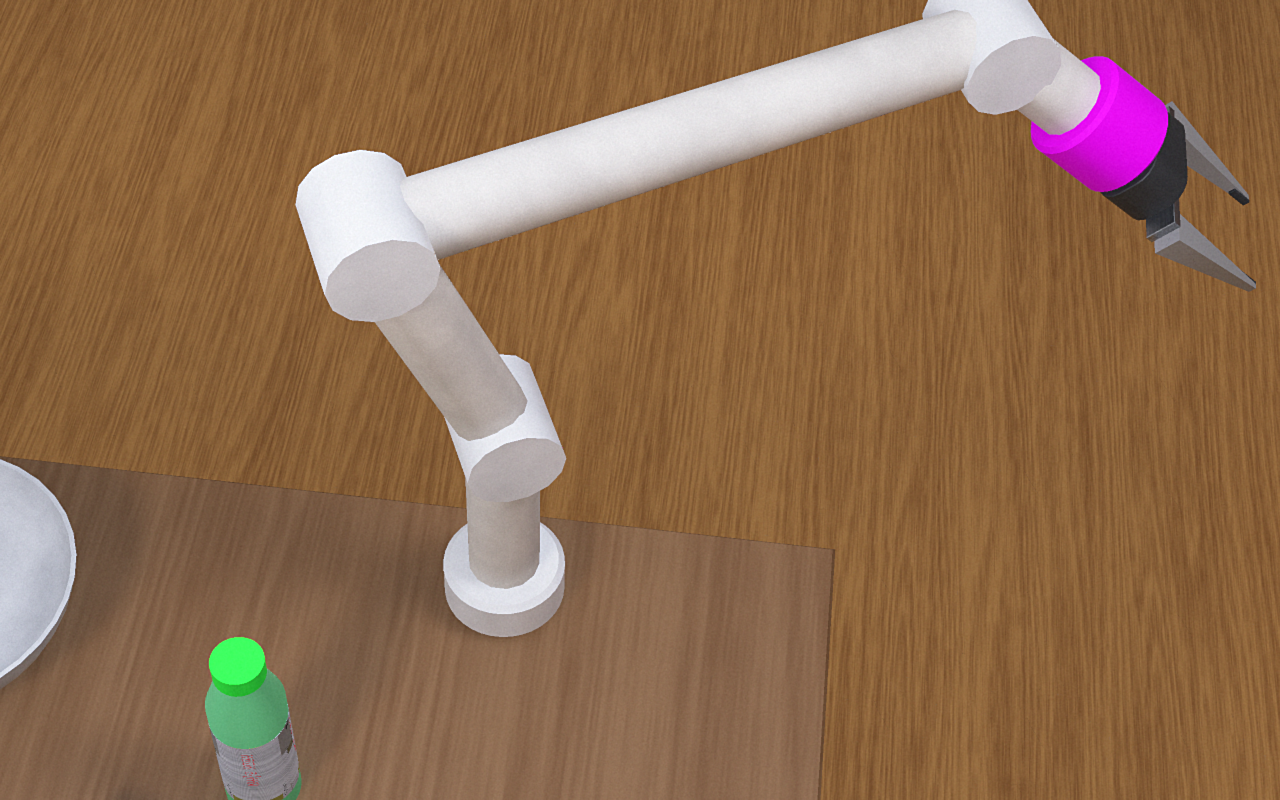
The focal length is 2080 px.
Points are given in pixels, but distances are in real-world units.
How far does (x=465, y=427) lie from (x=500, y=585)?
0.167 meters

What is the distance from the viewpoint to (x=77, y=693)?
1.281m

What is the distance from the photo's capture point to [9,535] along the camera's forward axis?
1.324 metres

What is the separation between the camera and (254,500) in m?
1.375

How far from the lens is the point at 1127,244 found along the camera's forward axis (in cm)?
263.8

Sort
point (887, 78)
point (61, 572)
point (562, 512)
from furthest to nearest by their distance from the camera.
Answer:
point (562, 512)
point (61, 572)
point (887, 78)

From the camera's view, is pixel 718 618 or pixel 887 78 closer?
pixel 887 78

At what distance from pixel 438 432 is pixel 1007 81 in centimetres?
132.3

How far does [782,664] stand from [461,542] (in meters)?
0.217

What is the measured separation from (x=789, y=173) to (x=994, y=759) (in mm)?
862

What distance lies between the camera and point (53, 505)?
4.235ft

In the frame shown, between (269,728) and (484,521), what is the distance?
0.180 meters

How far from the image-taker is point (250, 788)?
1.204 metres

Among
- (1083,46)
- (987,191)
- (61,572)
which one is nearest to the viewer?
(61,572)

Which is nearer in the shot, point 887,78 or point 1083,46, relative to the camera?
point 887,78

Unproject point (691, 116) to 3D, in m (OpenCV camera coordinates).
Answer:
(0.027, -0.150, 1.097)

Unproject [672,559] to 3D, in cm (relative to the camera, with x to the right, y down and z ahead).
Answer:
(2.1, 10.4, 136.0)

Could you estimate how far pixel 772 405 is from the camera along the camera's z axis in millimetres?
2455

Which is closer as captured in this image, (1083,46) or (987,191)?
(987,191)

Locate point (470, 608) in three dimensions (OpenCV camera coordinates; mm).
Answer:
(-106, 130, 1298)

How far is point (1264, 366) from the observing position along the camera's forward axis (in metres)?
2.522

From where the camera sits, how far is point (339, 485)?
2358mm
